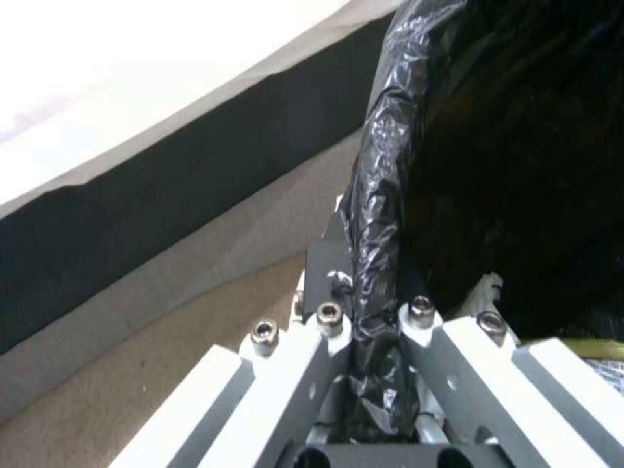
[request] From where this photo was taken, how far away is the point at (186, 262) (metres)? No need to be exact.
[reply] 0.57 m
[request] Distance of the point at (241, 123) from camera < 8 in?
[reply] no
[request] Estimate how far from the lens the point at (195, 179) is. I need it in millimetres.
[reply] 419 mm
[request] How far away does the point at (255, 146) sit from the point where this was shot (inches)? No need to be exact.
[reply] 17 in
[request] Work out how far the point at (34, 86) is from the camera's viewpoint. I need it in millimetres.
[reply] 268 mm
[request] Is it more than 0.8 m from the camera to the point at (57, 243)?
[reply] no
